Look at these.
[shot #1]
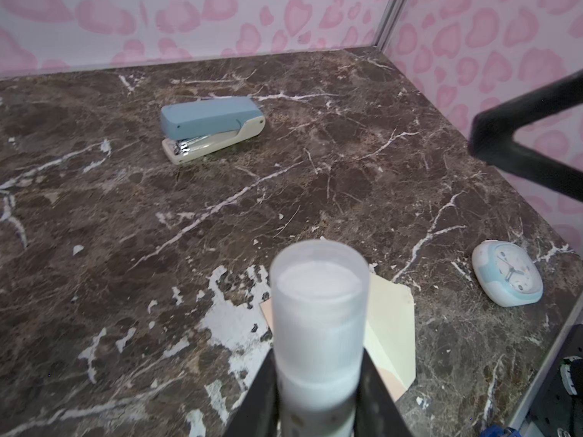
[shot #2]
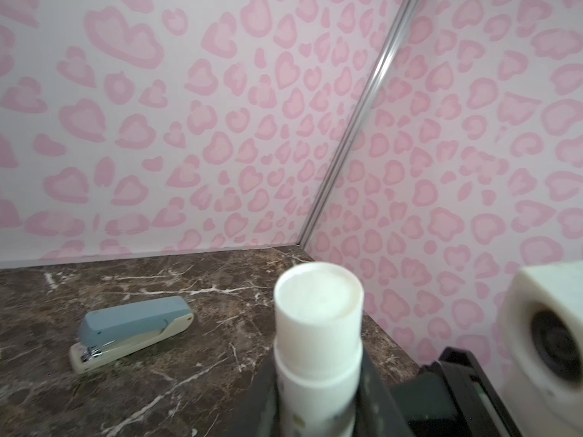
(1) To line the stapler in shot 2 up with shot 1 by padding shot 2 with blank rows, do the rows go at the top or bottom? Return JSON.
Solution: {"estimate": "bottom"}
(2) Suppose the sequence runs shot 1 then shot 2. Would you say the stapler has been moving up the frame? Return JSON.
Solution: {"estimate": "no"}
